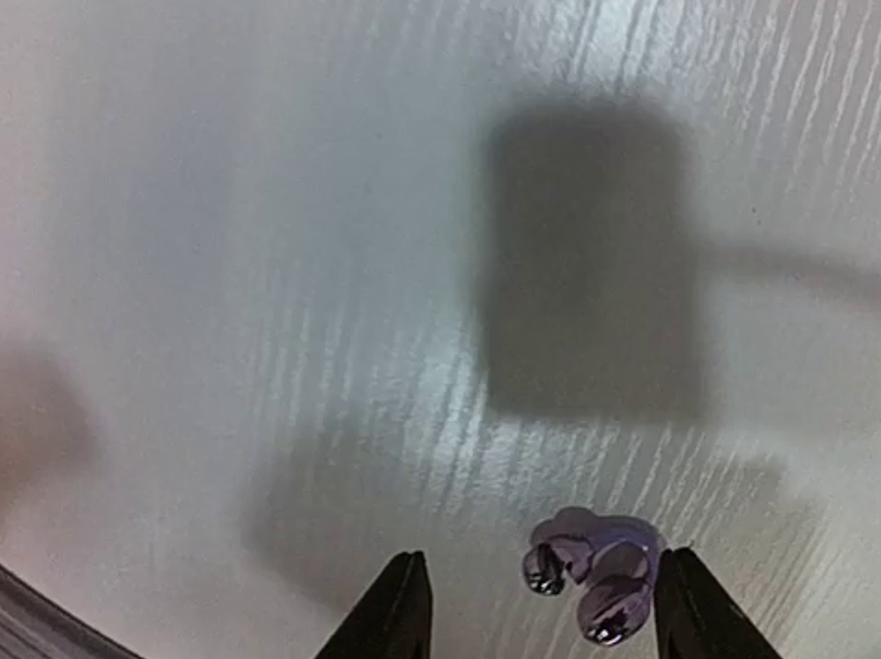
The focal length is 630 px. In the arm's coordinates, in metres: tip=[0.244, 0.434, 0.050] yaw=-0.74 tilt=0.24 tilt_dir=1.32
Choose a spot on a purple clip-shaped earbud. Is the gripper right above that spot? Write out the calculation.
Purple clip-shaped earbud: pixel (608, 554)
Spot straight below the gripper: (562, 455)
Gap right in the image ≈ 0.012 m
Gap up in the image ≈ -0.026 m
Image right, in the arm's axes = (cos(yaw), sin(yaw)) = (cos(-0.74), sin(-0.74)) = (0.738, -0.674)
Image up, in the arm's axes = (-sin(yaw), cos(yaw)) = (0.674, 0.738)
Move = gap right · image right + gap up · image up = 0.012 · (0.738, -0.674) + (-0.026) · (0.674, 0.738) = (-0.009, -0.027) m
Goal = tip + move = (0.244, 0.434) + (-0.009, -0.027) = (0.235, 0.407) m
Length of the move = √((-0.009)² + (-0.027)²) = 0.028 m
Lined up (within 0.02 m)? 0.028 ≥ 0.02, so no
